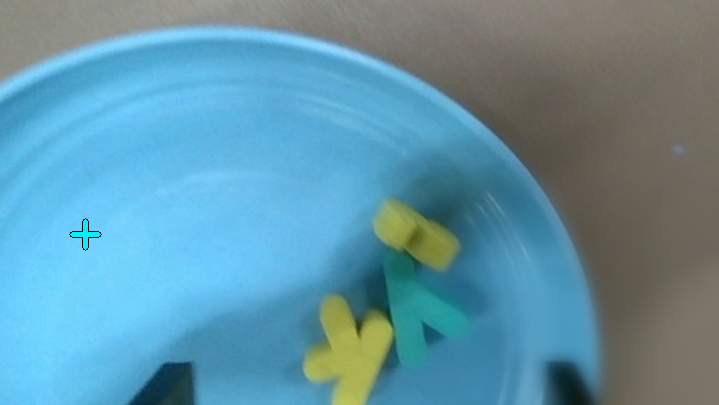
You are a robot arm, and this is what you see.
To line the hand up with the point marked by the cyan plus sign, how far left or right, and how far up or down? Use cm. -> To line the gripper up with the point marked by the cyan plus sign, it should move 8.0 centimetres left and 3.6 centimetres up.
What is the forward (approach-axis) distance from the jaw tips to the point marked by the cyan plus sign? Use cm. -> To be level with the point marked by the cyan plus sign, the gripper must still advance 1.2 centimetres.
